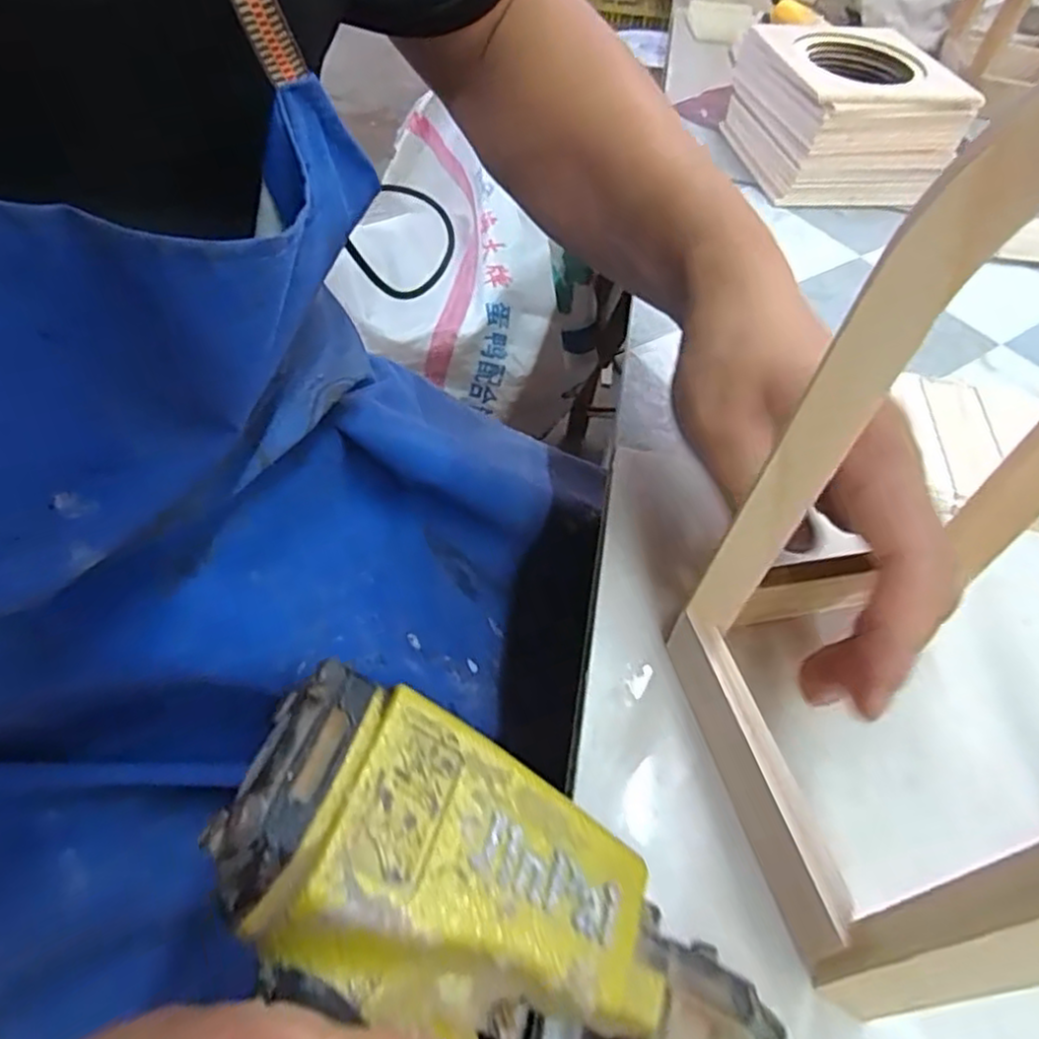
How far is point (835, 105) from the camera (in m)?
0.490
